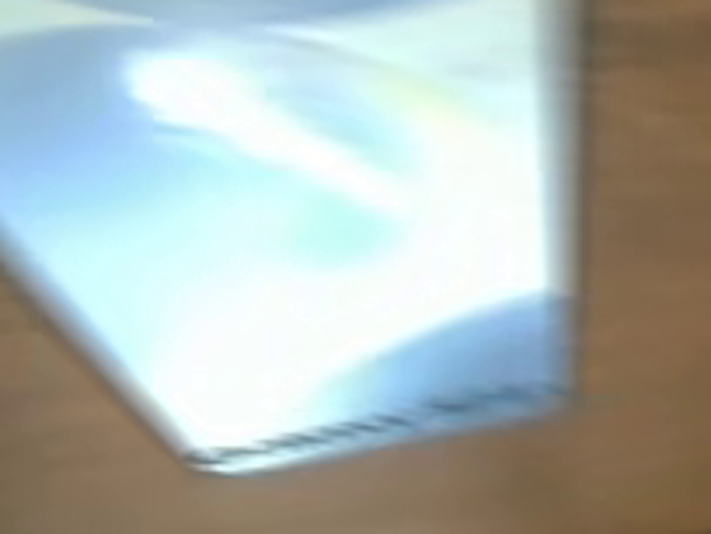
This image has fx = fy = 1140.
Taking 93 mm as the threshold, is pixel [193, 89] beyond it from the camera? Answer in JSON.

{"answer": true}

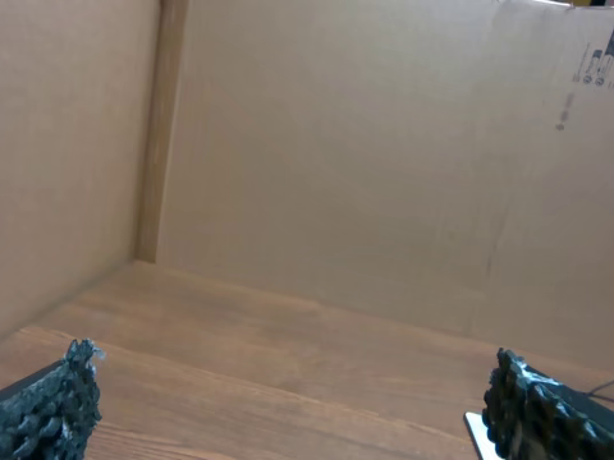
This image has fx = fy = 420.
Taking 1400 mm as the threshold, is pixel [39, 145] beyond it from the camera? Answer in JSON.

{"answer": false}

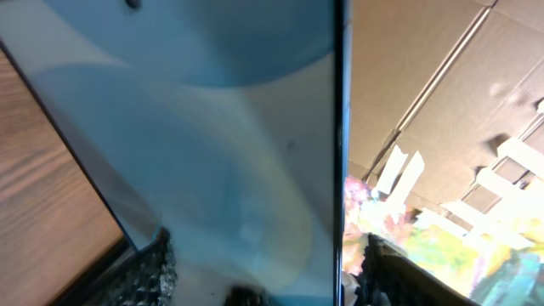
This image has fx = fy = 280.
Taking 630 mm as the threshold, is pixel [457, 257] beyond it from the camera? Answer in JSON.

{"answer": true}

